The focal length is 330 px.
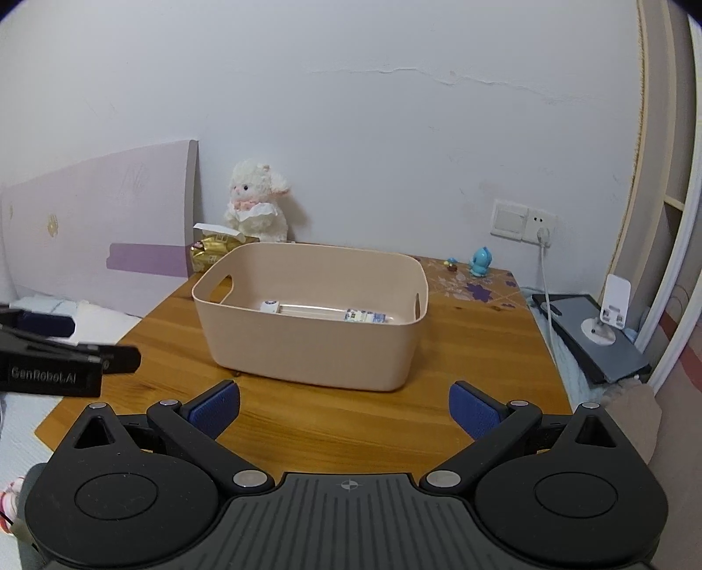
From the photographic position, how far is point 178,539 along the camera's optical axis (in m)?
0.037

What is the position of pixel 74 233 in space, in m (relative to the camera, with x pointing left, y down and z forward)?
(0.996, -0.271, 0.845)

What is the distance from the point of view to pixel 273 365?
38.9 centimetres

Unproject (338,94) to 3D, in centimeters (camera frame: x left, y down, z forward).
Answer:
(2.6, -48.5, 63.0)

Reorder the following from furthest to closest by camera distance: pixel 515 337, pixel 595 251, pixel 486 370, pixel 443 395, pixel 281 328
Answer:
pixel 595 251 → pixel 515 337 → pixel 486 370 → pixel 443 395 → pixel 281 328

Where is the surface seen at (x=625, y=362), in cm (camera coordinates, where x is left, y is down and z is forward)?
(-59.2, 11.7, 51.3)

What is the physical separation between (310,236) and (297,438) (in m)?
0.590

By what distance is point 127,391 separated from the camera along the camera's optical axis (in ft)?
1.209

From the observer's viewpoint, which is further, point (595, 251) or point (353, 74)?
point (595, 251)

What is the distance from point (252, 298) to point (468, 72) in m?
0.660

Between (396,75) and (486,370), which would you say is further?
(396,75)

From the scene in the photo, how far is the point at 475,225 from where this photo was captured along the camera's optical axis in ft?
2.404

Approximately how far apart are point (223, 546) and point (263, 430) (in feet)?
1.101

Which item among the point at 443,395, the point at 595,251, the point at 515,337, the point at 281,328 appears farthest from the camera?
the point at 595,251

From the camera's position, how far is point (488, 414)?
0.099 meters

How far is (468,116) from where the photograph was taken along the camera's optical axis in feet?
1.985

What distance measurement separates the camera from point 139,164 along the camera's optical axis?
731 mm

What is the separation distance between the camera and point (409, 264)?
1.607 feet

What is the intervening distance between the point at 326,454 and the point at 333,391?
0.096 m

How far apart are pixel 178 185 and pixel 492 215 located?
79.9cm

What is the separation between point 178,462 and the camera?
5.7cm

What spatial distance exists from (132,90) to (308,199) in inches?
27.02
